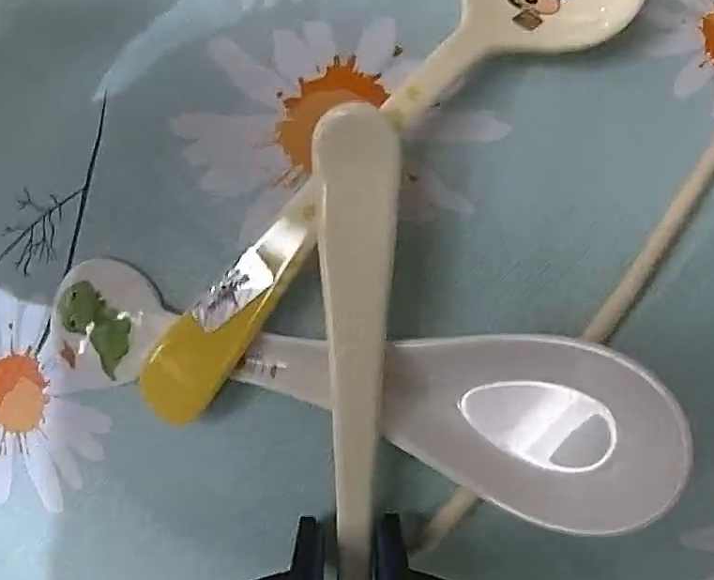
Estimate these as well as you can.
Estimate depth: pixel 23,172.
12.3 centimeters
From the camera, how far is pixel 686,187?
10.9 centimeters
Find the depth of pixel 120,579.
11.9 centimeters
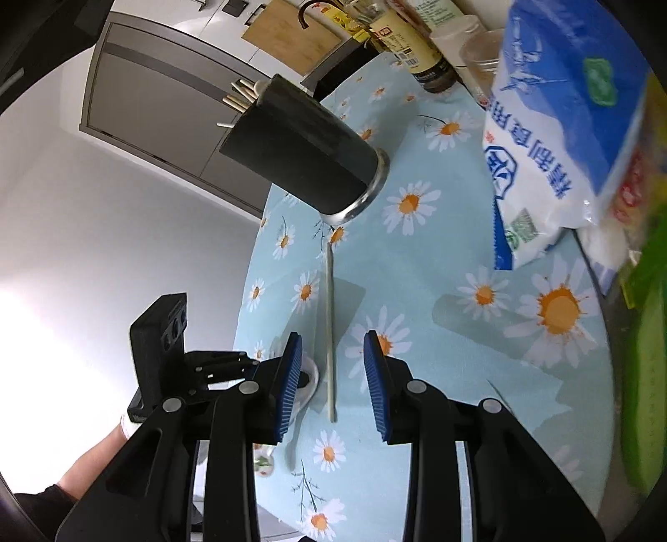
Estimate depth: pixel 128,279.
109.8 centimeters
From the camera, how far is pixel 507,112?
9.8 centimeters
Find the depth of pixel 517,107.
8.8 centimeters
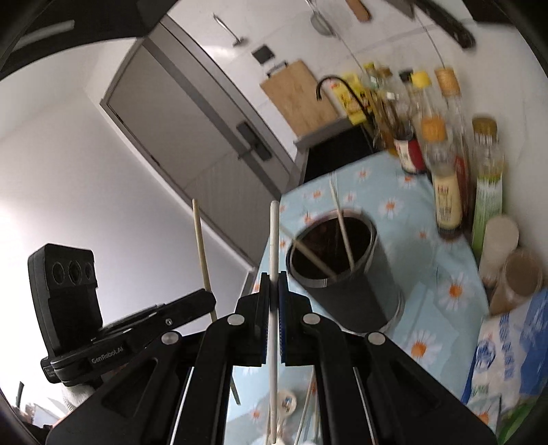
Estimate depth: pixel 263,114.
102.6 centimeters
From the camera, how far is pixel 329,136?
95.1 centimeters
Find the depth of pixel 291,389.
25.7 centimeters
